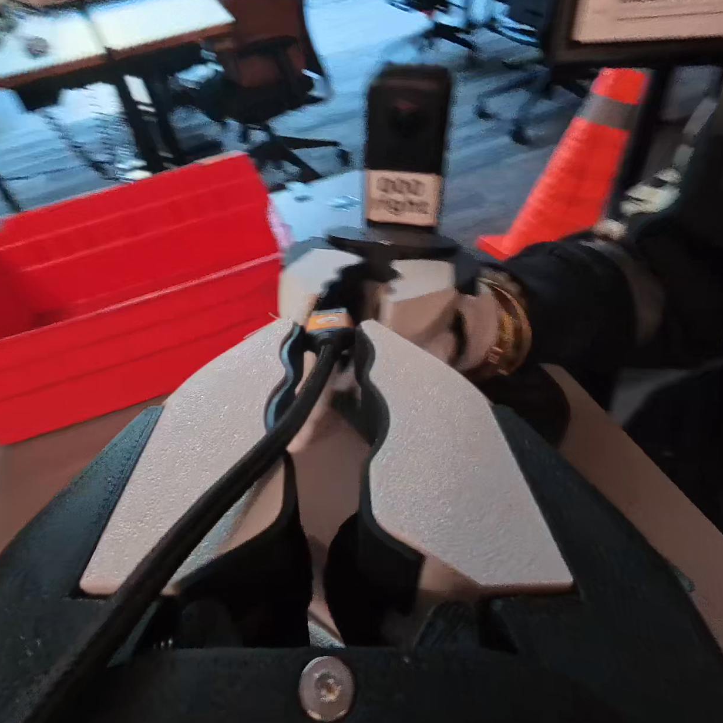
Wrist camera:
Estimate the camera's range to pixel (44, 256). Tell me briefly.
Pixel (44, 256) lies at roughly 18.0 inches from the camera.

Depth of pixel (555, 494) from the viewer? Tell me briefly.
The picture puts pixel (555, 494) at a depth of 3.1 inches.

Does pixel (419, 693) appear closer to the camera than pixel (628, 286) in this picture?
yep

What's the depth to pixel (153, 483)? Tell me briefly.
The z-distance from the camera to pixel (153, 483) is 3.0 inches.

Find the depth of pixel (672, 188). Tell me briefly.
Pixel (672, 188) lies at roughly 14.1 inches from the camera.

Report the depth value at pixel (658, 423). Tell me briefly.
Pixel (658, 423) has a depth from the camera of 16.3 inches.

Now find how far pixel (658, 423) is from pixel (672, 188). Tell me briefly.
The Euclidean distance from pixel (672, 188) to pixel (658, 423) measures 7.4 inches.

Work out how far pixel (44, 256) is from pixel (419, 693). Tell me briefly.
From pixel (44, 256) to pixel (419, 693) it is 21.3 inches.

